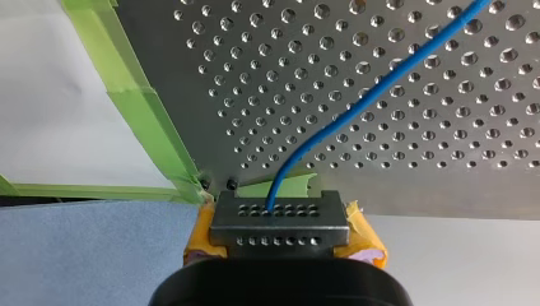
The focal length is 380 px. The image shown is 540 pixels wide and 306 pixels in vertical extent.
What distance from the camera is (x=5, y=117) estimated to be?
0.38 metres

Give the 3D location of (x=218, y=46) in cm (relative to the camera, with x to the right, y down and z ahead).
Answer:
(-3.6, -7.9, 26.0)

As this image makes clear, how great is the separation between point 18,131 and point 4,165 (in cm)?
8.7

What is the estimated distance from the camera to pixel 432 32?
0.23 meters

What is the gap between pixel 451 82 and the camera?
243 mm

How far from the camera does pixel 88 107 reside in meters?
0.34

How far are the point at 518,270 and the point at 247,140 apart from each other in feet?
0.98

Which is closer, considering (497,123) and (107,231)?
(497,123)

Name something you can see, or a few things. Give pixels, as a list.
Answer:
- blue cable [357, 105]

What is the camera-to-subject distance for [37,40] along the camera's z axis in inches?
11.56

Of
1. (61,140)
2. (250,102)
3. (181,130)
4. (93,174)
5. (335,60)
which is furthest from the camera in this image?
(93,174)

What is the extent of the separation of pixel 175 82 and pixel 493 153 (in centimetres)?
24.2

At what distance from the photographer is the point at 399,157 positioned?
30.4cm

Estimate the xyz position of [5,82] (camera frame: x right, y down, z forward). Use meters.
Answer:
(-0.236, -0.072, 0.341)

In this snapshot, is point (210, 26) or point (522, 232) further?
point (522, 232)

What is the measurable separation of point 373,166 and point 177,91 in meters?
0.17

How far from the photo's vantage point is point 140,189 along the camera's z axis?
0.43 meters

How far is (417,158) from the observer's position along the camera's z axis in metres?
0.30
